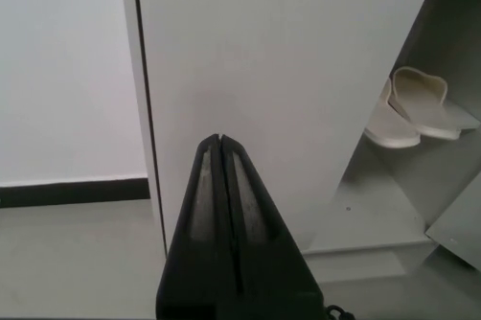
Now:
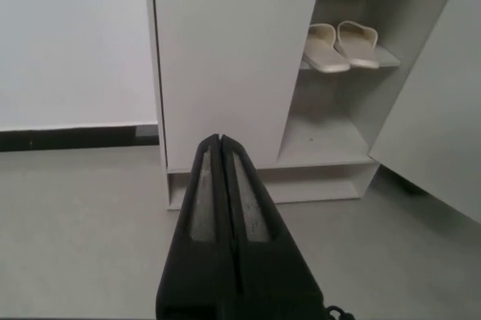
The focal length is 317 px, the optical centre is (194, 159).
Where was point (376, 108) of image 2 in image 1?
[437, 175]
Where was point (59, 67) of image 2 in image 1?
[28, 117]
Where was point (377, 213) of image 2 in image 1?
[429, 297]
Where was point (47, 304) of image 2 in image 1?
out of view
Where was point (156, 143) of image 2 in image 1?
[152, 198]
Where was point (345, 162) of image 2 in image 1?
[395, 244]
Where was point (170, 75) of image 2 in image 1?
[167, 166]
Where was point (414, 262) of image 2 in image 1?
out of view
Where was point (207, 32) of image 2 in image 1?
[224, 111]
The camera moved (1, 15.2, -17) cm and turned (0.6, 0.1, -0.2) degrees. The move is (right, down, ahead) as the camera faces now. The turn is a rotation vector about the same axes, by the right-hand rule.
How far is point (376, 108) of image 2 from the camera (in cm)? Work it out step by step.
Same point in image 1: (437, 175)
Lens distortion: small
Corrected for the turn = (437, 175) rotated by (-0.6, -0.1, 0.2) degrees = (436, 179)
Parallax in y = 179 - 108 = 71 px
Pixels from centre = 179 - 159 = 20 px
Depth = (focal length × move down - pixels from centre × move ahead) / parallax = (317 × 15.2 - 20 × (-17)) / 71 = (4818.4 - (-340)) / 71 = 5158.4 / 71 = 72.7 cm
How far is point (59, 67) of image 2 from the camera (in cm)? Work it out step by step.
Same point in image 1: (28, 117)
Lens distortion: small
Corrected for the turn = (28, 117) rotated by (-0.6, -0.1, 0.2) degrees = (28, 120)
Parallax in y = 120 - 67 = 53 px
Pixels from centre = 120 - 159 = -39 px
Depth = (focal length × move down - pixels from centre × move ahead) / parallax = (317 × 15.2 - (-39) × (-17)) / 53 = (4818.4 - 663) / 53 = 4155.4 / 53 = 78.4 cm
